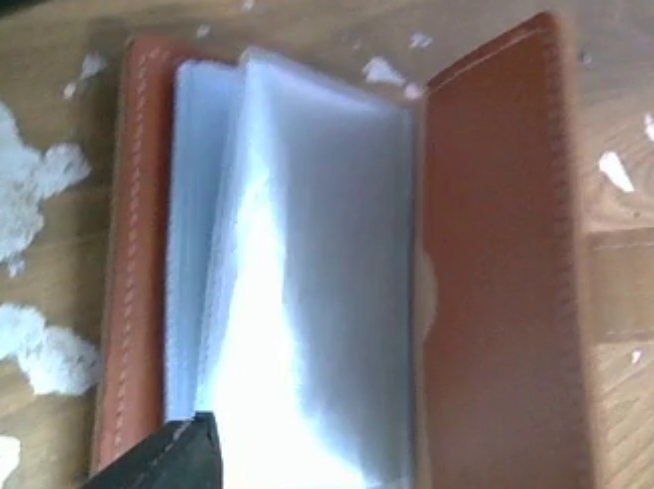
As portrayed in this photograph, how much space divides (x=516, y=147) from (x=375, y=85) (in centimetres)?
7.5

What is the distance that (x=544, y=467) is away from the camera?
0.141m

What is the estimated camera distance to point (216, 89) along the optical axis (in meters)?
0.167

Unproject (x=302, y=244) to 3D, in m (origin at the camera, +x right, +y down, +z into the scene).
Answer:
(-0.005, 0.000, 0.169)

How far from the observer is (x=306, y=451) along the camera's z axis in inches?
6.57

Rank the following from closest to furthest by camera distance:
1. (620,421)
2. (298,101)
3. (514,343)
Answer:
1. (514,343)
2. (298,101)
3. (620,421)

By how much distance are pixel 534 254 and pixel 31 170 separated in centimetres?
9.8

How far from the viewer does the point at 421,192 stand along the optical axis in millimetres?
183

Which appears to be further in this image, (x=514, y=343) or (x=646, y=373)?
(x=646, y=373)

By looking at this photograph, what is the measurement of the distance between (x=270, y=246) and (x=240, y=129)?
24 millimetres

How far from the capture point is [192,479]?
0.090m

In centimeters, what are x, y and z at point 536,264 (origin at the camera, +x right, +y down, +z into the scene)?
(3.9, 0.4, 14.3)

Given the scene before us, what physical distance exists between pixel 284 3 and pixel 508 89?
73 mm

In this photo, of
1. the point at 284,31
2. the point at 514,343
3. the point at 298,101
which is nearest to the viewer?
the point at 514,343

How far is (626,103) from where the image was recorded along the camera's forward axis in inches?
11.47

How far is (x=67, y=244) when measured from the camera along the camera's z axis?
0.164 meters

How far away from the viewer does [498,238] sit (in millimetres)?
153

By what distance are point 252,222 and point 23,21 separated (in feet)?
0.196

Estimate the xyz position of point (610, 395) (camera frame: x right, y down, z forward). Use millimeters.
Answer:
(100, 53, 272)

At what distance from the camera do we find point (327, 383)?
6.72 inches

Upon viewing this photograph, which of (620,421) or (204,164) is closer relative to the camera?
(204,164)

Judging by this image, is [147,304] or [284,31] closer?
[147,304]

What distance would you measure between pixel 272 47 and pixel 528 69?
74 mm
